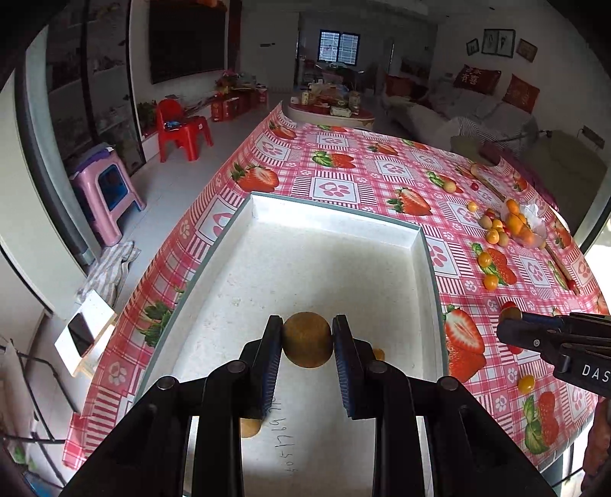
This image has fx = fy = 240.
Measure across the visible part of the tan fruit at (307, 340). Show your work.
Physical span ≈ 2.8 cm
Edge pixels: (307, 311), (307, 368)
Span in the image = 368 − 311 = 57 px
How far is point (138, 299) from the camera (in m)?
0.15
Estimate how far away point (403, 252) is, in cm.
26.9
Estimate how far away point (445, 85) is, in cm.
219.0
